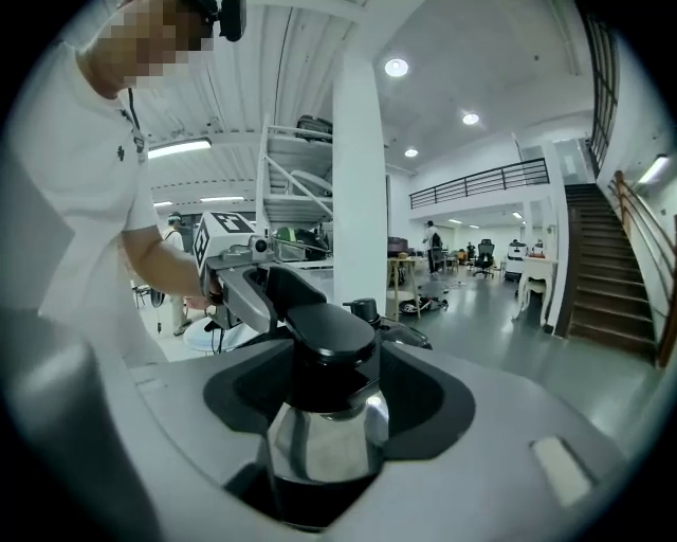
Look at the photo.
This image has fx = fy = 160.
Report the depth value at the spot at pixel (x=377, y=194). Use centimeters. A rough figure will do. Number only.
85

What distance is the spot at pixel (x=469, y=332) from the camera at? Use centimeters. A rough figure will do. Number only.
135

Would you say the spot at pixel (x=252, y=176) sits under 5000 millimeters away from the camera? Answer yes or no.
Yes

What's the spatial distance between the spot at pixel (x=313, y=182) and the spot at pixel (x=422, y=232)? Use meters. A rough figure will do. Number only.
7.95

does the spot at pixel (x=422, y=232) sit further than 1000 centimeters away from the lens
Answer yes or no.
No

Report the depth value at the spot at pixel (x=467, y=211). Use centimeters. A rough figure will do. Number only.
499

